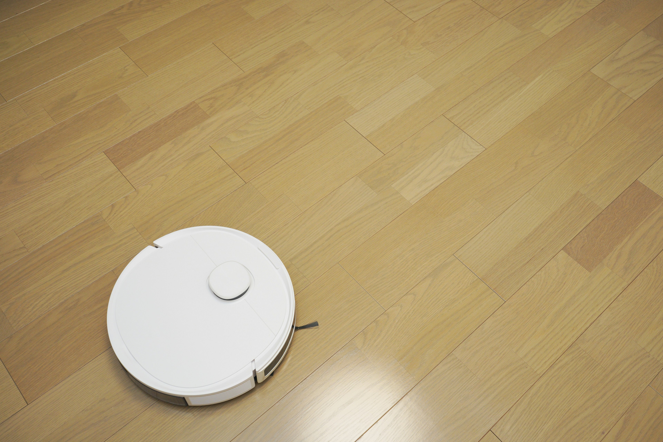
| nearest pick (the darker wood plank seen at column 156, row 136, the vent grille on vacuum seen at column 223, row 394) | The vent grille on vacuum. |
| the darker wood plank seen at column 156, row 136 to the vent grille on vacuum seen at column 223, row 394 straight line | 0.65 m. |
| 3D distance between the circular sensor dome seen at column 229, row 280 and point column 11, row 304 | 0.45 m. |
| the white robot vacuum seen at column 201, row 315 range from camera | 1.27 m. |
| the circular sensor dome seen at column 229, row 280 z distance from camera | 1.29 m. |
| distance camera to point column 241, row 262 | 1.33 m. |
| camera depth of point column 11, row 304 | 1.35 m. |
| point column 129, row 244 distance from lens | 1.43 m. |
